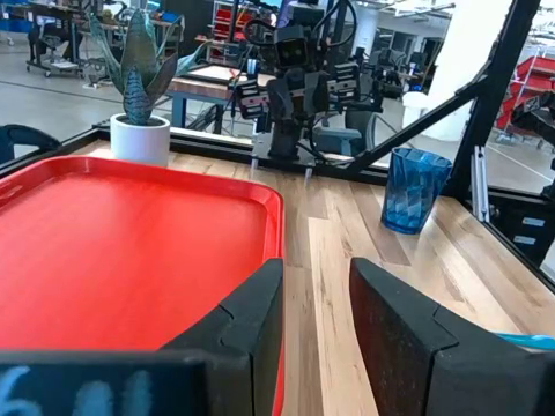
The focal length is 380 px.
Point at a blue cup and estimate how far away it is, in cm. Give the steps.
Position in the image: (419, 168)
Edges: (403, 232), (423, 152)
Size in the image = sqrt((423 - 403)^2 + (232 - 152)^2) = 82 px
Physical size ≈ 12.6 cm
Depth = focal length * physical size / size in the image = 380 * 12.6 / 82 = 58.4 cm
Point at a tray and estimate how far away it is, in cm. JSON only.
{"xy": [82, 259], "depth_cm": 37.2}
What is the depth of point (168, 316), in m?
0.322
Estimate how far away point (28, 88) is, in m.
4.397
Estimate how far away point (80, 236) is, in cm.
40.9
